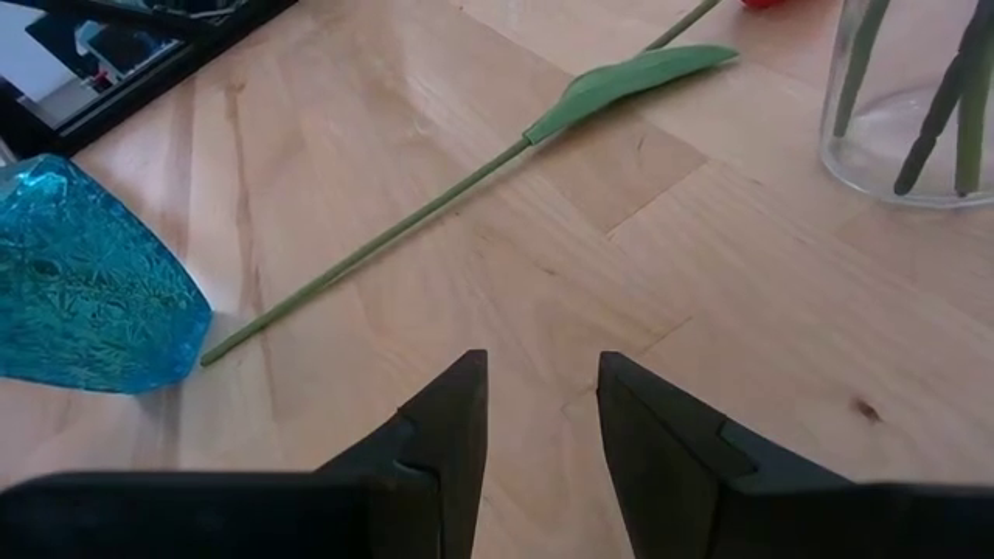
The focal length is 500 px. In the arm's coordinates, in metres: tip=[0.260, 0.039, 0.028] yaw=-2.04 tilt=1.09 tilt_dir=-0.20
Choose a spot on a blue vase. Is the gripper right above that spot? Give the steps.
Blue vase: pixel (104, 309)
Spot straight below the gripper: (603, 434)
Gap right in the image ≈ -0.177 m
Gap up in the image ≈ 0.059 m
Image right, in the arm's axes = (cos(yaw), sin(yaw)) = (cos(-2.04), sin(-2.04)) = (-0.452, -0.892)
Image up, in the arm's axes = (-sin(yaw), cos(yaw)) = (0.892, -0.452)
Move = gap right · image right + gap up · image up = -0.177 · (-0.452, -0.892) + 0.059 · (0.892, -0.452) = (0.133, 0.131) m
Goal = tip + move = (0.260, 0.039) + (0.133, 0.131) = (0.393, 0.170) m
Length of the move = √(0.133² + 0.131²) = 0.187 m
Lined up (within 0.02 m)? 0.187 ≥ 0.02, so no
